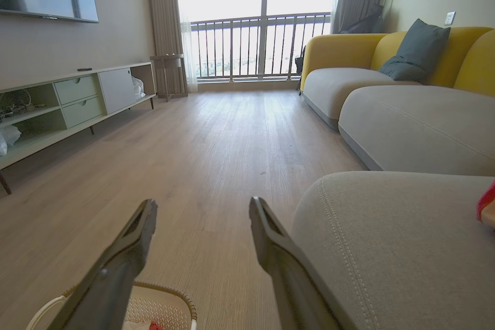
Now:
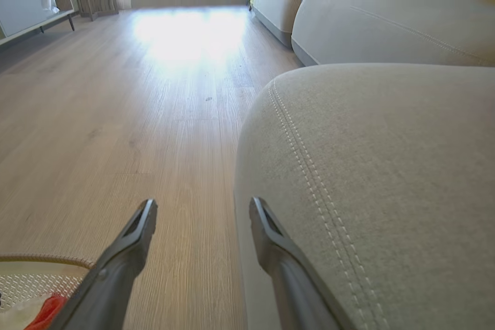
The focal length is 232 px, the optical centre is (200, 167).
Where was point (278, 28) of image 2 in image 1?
[326, 114]
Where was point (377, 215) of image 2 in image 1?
[379, 274]
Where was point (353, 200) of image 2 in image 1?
[367, 265]
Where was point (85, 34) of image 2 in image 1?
[161, 112]
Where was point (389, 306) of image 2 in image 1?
[379, 316]
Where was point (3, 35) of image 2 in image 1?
[106, 113]
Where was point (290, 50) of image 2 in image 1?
[337, 133]
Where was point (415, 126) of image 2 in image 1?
[410, 226]
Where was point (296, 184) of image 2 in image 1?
[336, 253]
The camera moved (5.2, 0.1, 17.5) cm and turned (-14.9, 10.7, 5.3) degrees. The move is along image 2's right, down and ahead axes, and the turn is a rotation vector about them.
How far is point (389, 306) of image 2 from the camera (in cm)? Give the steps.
Match in image 1: (379, 316)
Lens distortion: too large to triangulate
Estimated depth: about 10.6 cm
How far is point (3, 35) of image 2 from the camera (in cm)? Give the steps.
Match in image 1: (106, 113)
Lens distortion: too large to triangulate
Estimated depth: about 132.5 cm
